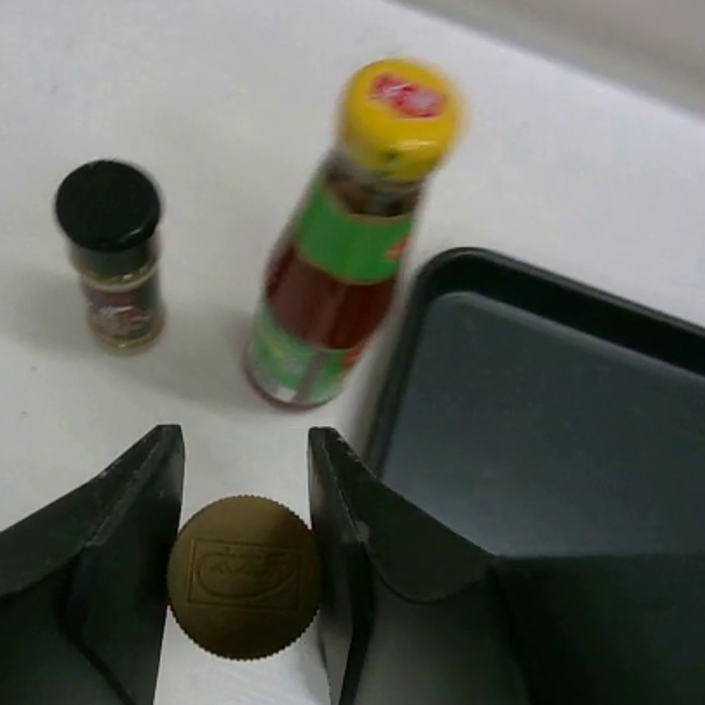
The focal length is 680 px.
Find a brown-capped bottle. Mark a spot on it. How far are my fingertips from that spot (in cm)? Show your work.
Where the fingertips would meet: pixel (243, 444), depth ~ 14.9 cm
Brown-capped bottle: pixel (246, 580), depth ~ 10.9 cm
Forward = object depth - fingertip depth = 10.9 - 14.9 = -4.0 cm
Right of the fingertips ~ 0.2 cm
Down from the fingertips ~ 1.8 cm
Straight-line distance = sqrt(forward**2 + right**2 + down**2) = sqrt((-4.0)**2 + 0.2**2 + 1.8**2) = 4.4 cm
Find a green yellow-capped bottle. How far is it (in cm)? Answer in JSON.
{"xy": [340, 255], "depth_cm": 21.9}
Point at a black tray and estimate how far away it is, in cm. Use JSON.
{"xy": [627, 446], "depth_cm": 35.9}
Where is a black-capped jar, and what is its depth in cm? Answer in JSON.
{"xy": [114, 255], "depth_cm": 25.5}
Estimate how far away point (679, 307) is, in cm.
39.8
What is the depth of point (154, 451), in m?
0.12
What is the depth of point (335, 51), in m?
0.44
